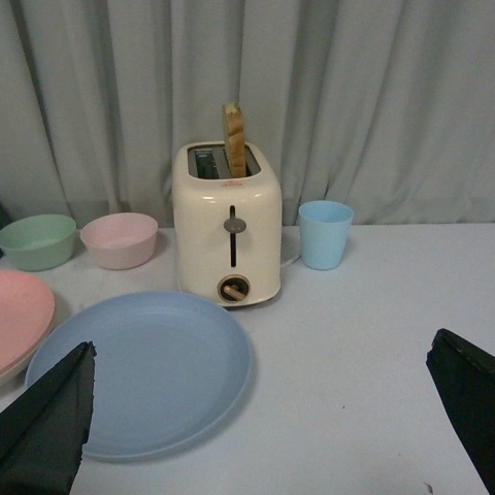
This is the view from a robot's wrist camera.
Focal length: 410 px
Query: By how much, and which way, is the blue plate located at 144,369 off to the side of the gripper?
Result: Left by 3.1 in
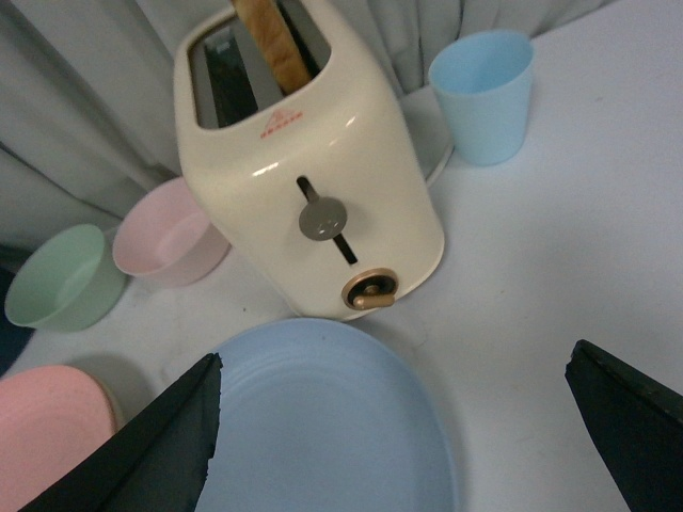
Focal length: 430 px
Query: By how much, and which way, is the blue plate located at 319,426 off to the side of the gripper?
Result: Left by 0.9 in
